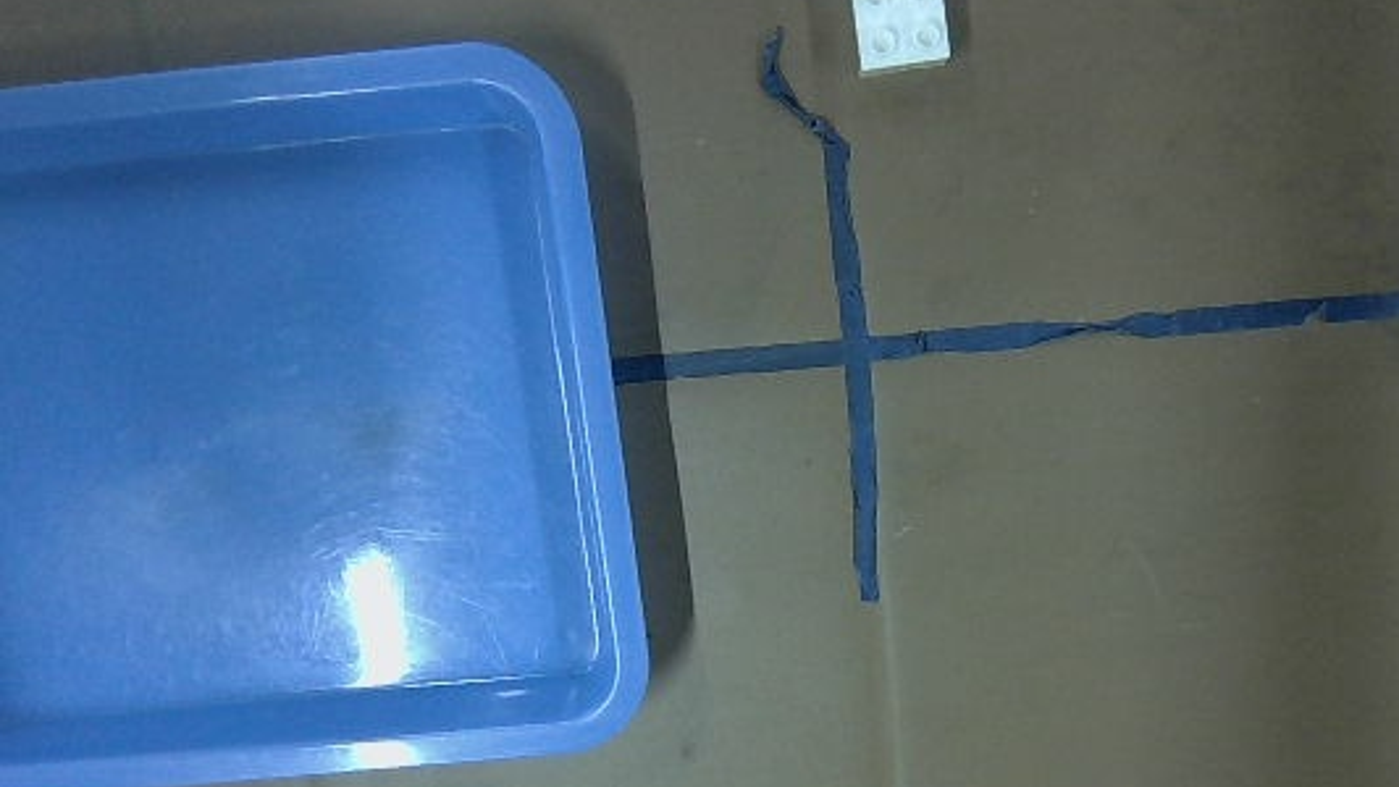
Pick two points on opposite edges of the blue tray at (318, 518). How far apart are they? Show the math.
Real span ≈ 26.2 cm
Edges: (266, 64), (327, 770)
Span in pixels = √((327 - 266)² + (770 - 64)²) = 709 px
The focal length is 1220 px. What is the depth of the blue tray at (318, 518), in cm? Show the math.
Distance from the camera = focal length · real span / span in pixels = 1220 · 26.2 / 709 = 45.1 cm
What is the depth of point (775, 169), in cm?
45.4
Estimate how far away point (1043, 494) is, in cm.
48.2
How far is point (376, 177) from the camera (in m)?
0.45
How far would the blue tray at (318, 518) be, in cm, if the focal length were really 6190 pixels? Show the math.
Distance from the camera = focal length · real span / span in pixels = 6190 · 26.2 / 709 = 228.7 cm
